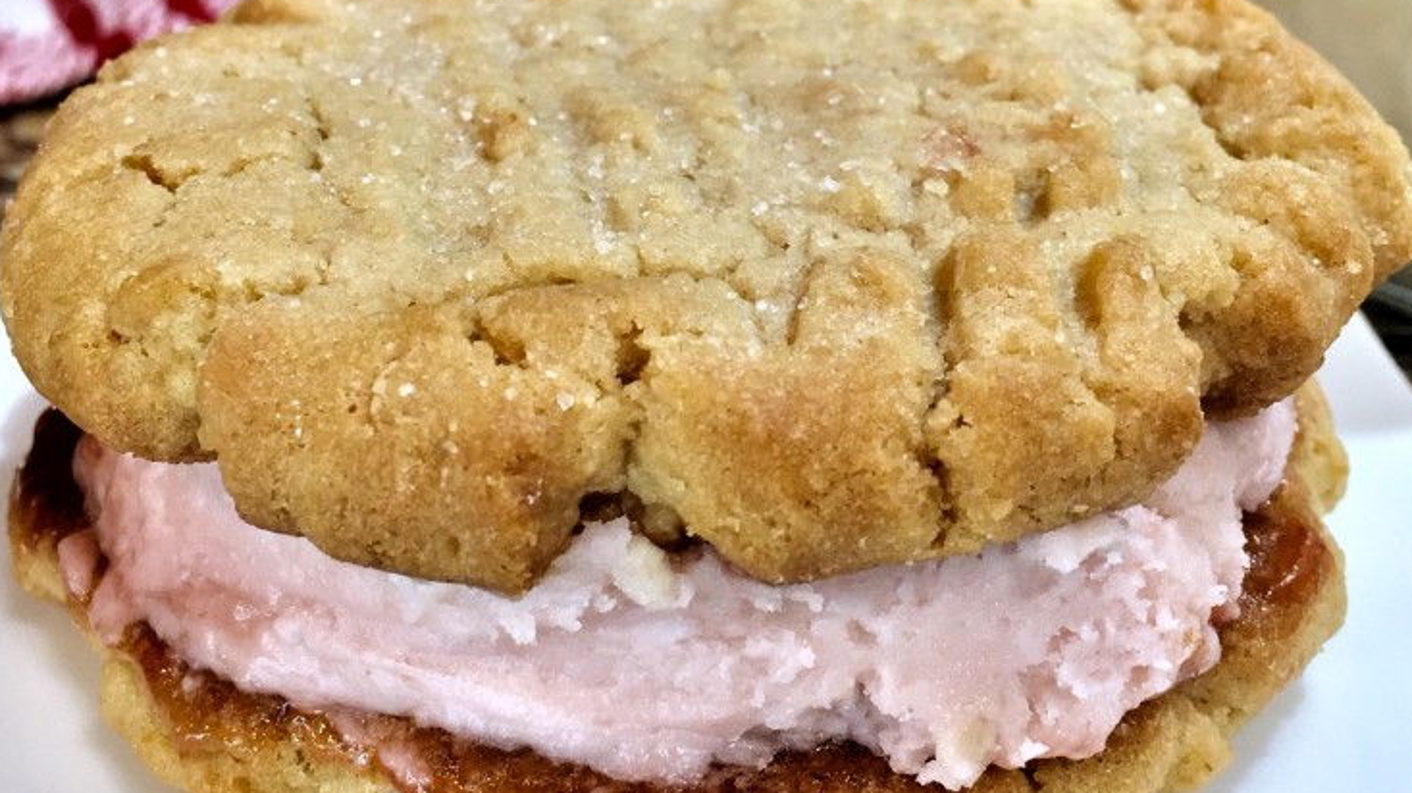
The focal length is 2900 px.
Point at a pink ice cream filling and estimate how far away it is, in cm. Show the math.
Position in the image: (704, 630)
Endpoints: (91, 618), (1216, 630)
Span in pixels = √((1216 - 91)² + (630 - 618)²) = 1125 px
Actual span ≈ 6.8 cm
Distance from the camera = focal length · actual span / span in pixels = 2900 · 6.8 / 1125 = 17.5 cm
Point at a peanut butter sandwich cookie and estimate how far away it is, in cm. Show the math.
Position in the image: (700, 401)
Endpoints: (39, 430), (1310, 380)
Span in pixels = √((1310 - 39)² + (430 - 380)²) = 1272 px
Actual span ≈ 7.7 cm
Distance from the camera = focal length · actual span / span in pixels = 2900 · 7.7 / 1272 = 17.6 cm
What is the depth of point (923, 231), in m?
0.179
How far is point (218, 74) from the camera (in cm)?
20.1
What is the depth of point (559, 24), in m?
0.210
